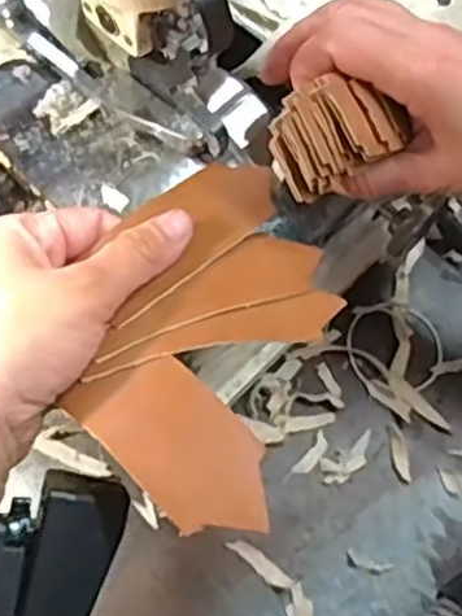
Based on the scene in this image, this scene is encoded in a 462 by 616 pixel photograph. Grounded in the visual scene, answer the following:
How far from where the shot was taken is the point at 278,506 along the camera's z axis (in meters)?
0.441

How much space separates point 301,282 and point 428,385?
0.563 ft

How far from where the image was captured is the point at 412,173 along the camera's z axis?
0.332m

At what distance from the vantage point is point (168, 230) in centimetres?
31.3

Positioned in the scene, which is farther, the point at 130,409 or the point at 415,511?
the point at 415,511

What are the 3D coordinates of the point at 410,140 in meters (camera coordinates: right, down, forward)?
(0.076, -0.070, 0.334)

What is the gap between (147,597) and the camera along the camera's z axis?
422mm

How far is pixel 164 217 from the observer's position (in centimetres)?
31.5

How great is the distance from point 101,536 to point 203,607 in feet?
0.514

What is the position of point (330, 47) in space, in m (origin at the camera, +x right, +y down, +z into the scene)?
(0.039, -0.103, 0.311)

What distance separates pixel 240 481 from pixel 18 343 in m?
0.083

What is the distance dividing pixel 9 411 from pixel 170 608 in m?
0.198

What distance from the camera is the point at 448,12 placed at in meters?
0.392

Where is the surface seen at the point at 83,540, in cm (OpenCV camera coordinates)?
(-4.8, 7.6, 28.2)

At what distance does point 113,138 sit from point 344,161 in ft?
0.354

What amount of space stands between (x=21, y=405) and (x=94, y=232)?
82 millimetres

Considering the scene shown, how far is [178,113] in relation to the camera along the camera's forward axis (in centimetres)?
34.6

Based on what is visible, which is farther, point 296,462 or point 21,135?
point 296,462

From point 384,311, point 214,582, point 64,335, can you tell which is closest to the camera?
point 64,335

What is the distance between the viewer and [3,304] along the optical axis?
26.8 cm

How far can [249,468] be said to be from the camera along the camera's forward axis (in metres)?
0.271

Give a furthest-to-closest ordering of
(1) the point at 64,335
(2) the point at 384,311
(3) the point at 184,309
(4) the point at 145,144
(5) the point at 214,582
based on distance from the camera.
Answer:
(2) the point at 384,311
(5) the point at 214,582
(4) the point at 145,144
(3) the point at 184,309
(1) the point at 64,335

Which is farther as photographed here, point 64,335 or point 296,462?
point 296,462
